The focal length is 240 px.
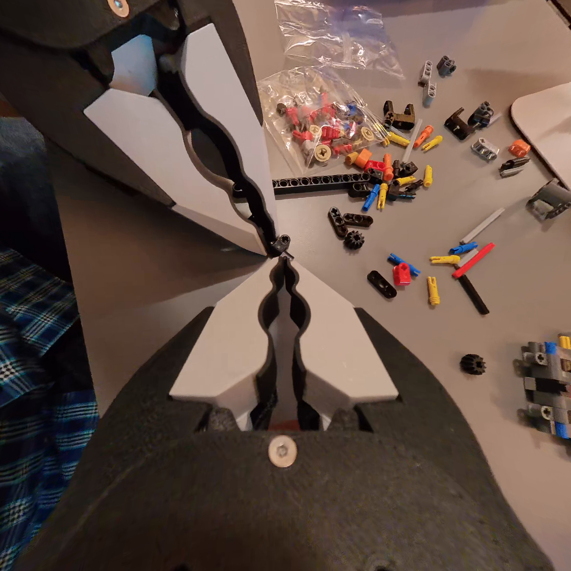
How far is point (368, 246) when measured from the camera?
17.5 cm

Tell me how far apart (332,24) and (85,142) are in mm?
275

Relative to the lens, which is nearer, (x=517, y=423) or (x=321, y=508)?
(x=321, y=508)

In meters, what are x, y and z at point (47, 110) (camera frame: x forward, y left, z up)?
(0.078, 0.077, 0.057)

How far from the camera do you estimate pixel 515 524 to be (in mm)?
44

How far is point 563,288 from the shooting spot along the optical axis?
191 mm

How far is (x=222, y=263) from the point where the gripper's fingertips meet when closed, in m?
0.042

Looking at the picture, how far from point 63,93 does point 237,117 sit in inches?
2.51

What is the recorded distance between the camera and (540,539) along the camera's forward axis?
0.138 metres

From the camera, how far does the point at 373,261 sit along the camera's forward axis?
0.567ft

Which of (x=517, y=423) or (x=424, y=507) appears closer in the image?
(x=424, y=507)

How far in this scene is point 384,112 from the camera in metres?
0.214

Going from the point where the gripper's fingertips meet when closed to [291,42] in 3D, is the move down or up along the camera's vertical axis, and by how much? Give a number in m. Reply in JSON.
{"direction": "up", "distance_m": 0.193}

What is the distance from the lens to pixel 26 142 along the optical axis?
249mm

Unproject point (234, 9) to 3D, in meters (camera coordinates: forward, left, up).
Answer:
(0.101, 0.022, 0.116)

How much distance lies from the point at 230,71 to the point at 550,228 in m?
0.275

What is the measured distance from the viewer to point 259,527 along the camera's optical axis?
0.131 feet

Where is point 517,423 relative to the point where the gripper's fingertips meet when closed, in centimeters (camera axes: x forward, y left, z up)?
(0.3, -15.0, -10.4)

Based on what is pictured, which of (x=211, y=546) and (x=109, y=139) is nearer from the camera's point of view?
(x=211, y=546)

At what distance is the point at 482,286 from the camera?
0.591ft

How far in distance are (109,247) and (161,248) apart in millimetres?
30

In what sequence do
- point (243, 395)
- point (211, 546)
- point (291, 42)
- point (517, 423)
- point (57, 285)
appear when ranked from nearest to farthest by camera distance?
point (211, 546) < point (243, 395) < point (517, 423) < point (291, 42) < point (57, 285)

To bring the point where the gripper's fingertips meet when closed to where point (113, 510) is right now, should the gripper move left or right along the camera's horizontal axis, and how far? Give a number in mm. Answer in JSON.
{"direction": "left", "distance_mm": 30}

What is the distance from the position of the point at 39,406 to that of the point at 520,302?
34.4cm

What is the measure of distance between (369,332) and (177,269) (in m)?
0.121

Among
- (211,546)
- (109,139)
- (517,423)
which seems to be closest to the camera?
(211,546)

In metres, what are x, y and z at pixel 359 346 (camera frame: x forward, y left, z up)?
(0.079, -0.024, -0.020)
